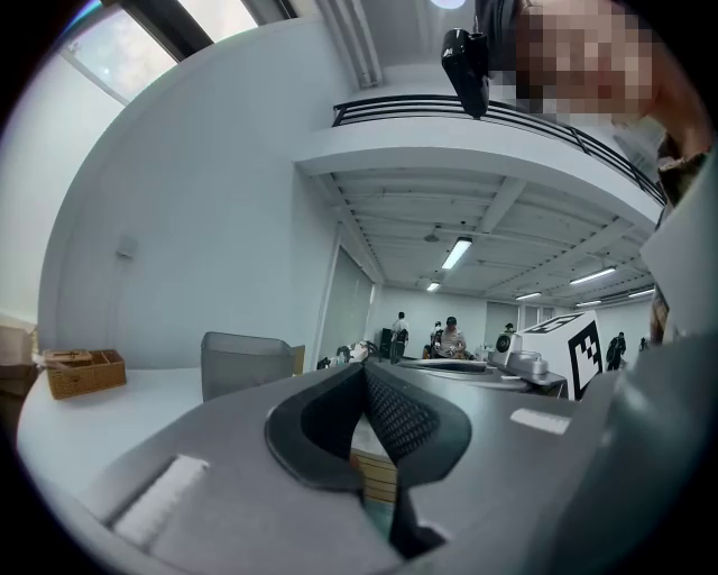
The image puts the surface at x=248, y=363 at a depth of 47 centimetres.
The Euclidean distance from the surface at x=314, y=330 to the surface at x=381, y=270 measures 317 centimetres.
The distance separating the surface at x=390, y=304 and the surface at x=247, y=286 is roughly 452 centimetres.
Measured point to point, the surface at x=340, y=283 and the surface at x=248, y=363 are 259 centimetres apart.
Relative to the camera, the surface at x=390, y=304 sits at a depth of 518 centimetres.
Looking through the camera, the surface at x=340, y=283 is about 305 centimetres away.
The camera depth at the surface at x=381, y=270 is 479 centimetres.
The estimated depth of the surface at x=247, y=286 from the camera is 105 centimetres.
